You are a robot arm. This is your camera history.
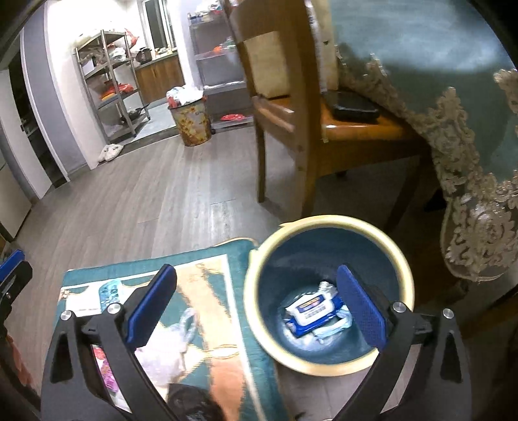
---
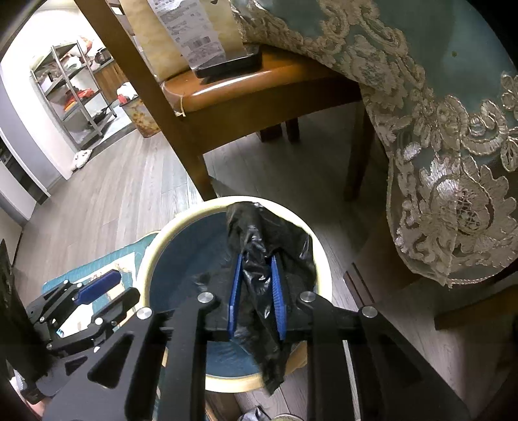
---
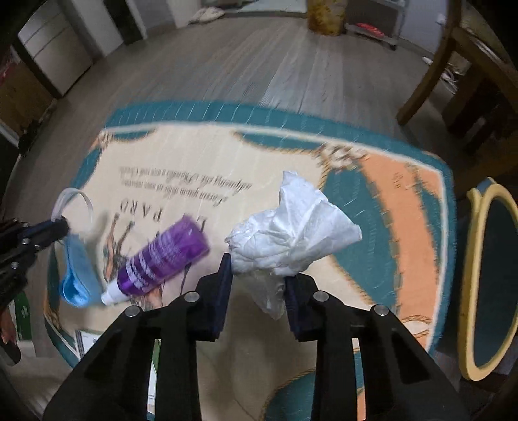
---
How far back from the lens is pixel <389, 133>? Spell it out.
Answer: forty-five centimetres
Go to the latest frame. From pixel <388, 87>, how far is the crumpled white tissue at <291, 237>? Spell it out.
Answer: eighty-one centimetres
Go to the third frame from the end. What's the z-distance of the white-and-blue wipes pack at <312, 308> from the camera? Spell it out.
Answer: forty-three centimetres
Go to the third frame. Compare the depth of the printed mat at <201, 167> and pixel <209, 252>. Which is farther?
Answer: the printed mat at <201, 167>
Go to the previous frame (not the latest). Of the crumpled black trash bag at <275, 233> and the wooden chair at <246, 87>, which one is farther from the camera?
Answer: the wooden chair
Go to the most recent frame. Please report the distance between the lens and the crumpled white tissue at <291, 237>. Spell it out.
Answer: nine centimetres
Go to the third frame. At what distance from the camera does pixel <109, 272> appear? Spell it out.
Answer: sixteen centimetres
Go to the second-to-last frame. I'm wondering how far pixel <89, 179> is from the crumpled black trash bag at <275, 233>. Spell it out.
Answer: one hundred fifty-four centimetres
